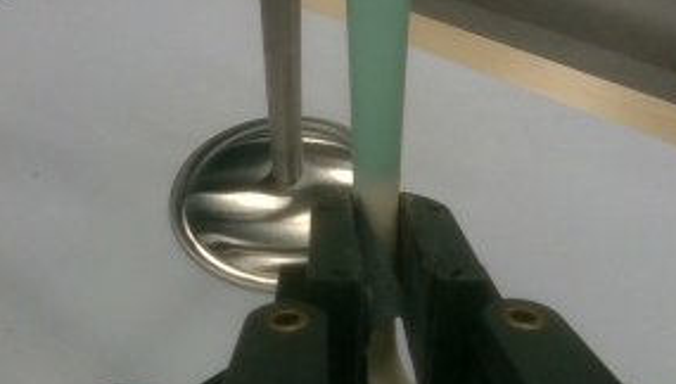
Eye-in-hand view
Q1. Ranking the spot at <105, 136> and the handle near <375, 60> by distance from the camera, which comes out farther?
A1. the spot at <105, 136>

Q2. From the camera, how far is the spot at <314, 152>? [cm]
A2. 34.6 cm

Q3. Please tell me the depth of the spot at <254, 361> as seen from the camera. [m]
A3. 0.061 m

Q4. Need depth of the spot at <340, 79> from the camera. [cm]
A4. 41.4 cm

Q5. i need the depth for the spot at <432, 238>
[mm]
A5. 83 mm

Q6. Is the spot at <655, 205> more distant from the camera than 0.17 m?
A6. yes

